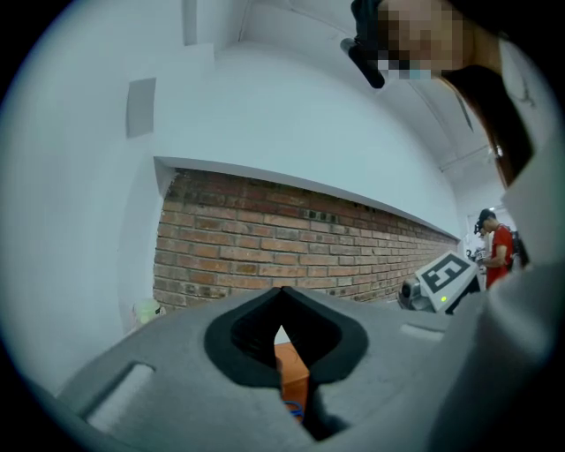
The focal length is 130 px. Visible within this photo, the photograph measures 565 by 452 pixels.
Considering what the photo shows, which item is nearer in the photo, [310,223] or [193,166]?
[193,166]

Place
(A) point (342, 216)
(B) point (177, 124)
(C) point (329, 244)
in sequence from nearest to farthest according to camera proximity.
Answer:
(B) point (177, 124) < (C) point (329, 244) < (A) point (342, 216)

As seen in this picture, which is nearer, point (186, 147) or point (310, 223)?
point (186, 147)

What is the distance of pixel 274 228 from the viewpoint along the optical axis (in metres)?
0.624

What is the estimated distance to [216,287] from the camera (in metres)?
0.507

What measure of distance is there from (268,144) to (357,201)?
57.8 centimetres

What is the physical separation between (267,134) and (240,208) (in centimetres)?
35.4

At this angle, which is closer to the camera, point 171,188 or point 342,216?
point 171,188

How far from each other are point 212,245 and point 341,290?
707mm

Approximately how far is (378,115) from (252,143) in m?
1.418

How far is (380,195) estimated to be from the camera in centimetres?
68.9

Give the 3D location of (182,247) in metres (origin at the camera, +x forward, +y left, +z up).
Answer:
(0.492, 0.430, -0.102)

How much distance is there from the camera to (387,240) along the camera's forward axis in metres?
0.857

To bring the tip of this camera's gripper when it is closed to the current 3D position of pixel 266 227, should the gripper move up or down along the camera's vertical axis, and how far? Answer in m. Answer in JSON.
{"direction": "up", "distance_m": 0.037}

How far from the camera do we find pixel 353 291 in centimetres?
69.7

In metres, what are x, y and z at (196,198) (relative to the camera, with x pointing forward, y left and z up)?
(0.540, 0.390, 0.117)

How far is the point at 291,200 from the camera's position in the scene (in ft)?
2.201

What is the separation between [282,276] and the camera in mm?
597

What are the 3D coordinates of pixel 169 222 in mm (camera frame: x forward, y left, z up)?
(489, 498, 8)

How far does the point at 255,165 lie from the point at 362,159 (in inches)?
25.19

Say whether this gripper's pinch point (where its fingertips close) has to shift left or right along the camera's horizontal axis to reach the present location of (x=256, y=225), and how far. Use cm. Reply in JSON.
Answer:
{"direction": "left", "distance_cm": 12.6}

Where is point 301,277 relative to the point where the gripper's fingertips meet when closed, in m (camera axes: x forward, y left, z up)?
(0.512, -0.085, -0.210)

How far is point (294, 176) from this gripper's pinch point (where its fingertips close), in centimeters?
49.0

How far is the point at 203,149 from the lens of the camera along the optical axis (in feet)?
1.421

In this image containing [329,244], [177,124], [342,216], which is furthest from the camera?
[342,216]

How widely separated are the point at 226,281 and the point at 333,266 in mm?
541

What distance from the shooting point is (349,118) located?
74.1 cm
